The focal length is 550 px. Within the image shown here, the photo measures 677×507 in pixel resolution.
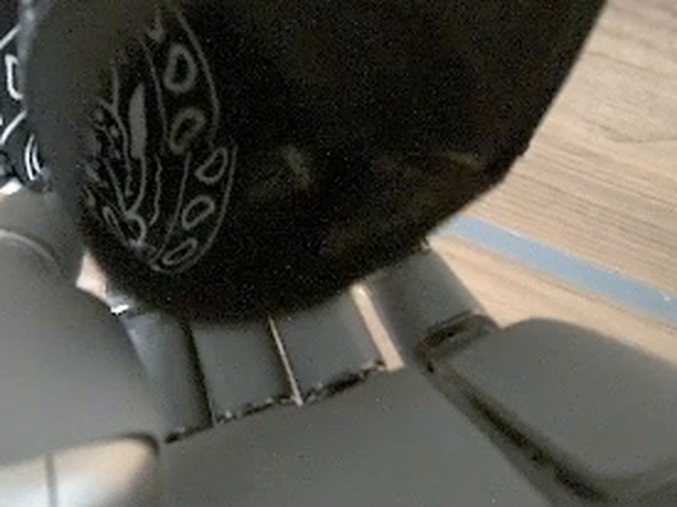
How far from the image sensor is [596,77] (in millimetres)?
227

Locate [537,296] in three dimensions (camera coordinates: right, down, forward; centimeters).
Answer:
(10.2, 2.3, 34.9)

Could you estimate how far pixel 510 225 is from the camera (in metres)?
0.302

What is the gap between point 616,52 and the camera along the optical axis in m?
0.218

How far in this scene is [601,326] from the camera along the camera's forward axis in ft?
1.181

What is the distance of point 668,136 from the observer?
24.4 cm

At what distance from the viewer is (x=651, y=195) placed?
27.0 cm

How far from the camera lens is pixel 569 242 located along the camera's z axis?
30.5 centimetres

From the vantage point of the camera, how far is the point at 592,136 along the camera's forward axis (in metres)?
0.249

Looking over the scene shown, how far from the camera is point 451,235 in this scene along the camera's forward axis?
319 millimetres
